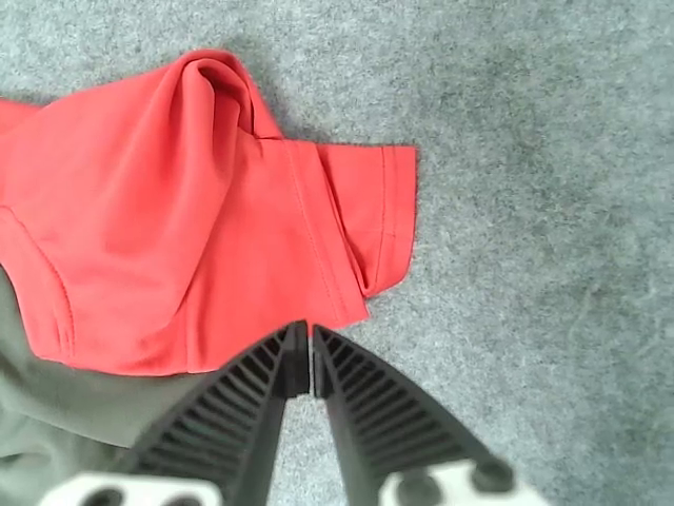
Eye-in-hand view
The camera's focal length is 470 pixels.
What's the camera depth reading for the spot at <565, 416> (m)?
Approximately 0.260 meters.
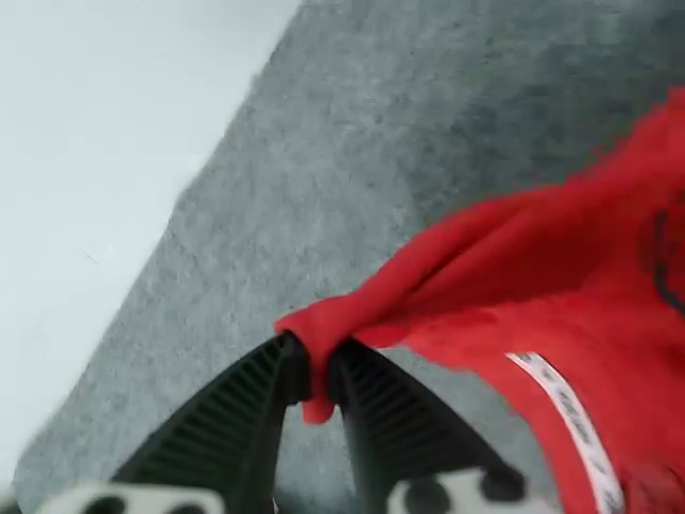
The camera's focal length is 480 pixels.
What's the camera depth reading for the spot at <395, 394> (m)?
Approximately 0.104 meters.
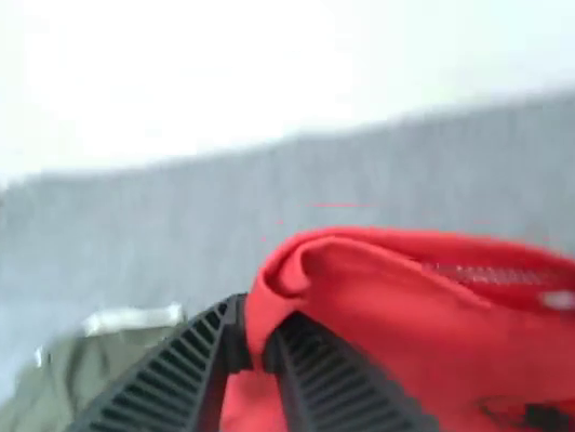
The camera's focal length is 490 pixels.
What's the camera depth reading for the spot at <146, 180> (m)?
Approximately 0.556 meters.
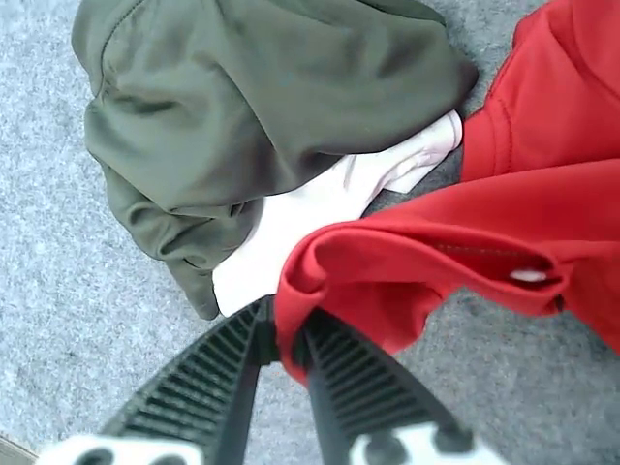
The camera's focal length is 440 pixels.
What's the camera depth reading for the spot at <505, 75> (m)?
Approximately 0.220 meters.
